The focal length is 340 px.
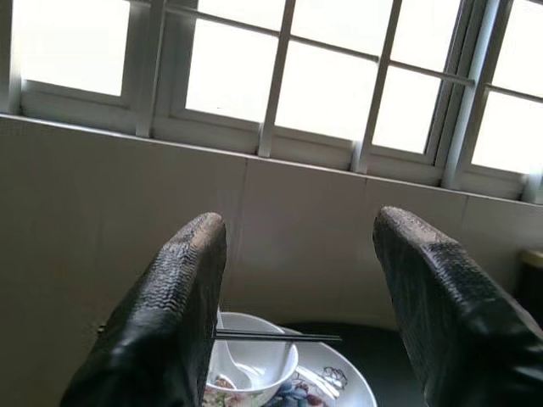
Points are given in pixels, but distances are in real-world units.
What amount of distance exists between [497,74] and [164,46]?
0.623 meters

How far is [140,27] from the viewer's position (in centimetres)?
52.8

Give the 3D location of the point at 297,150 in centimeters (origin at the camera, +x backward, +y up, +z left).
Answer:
(-61.2, 8.9, -4.8)

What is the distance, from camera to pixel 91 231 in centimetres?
48.3

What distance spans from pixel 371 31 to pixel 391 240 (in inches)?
23.82

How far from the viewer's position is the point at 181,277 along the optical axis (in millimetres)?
66

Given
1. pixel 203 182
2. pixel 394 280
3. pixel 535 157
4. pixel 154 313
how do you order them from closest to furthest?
1. pixel 154 313
2. pixel 394 280
3. pixel 203 182
4. pixel 535 157

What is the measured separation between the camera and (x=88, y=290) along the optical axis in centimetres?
50.0

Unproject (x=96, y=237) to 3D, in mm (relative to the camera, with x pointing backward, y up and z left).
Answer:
(-487, -53, 249)

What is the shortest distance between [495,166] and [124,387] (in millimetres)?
823

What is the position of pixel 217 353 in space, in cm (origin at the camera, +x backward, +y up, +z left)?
(-37.7, -16.9, 5.9)

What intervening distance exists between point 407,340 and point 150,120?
1.713ft

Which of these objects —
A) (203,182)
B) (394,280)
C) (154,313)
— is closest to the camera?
(154,313)

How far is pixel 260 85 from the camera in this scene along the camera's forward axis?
0.586 meters

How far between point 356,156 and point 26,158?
1.661ft

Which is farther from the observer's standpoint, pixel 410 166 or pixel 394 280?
pixel 410 166

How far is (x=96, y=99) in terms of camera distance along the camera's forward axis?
1.749ft

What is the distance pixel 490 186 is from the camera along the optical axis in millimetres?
709

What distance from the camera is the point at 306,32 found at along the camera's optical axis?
0.574 m

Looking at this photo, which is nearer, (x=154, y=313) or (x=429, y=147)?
(x=154, y=313)

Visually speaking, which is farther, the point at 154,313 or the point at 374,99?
the point at 374,99

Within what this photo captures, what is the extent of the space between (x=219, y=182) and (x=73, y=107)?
0.258 m

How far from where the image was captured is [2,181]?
17.74 inches
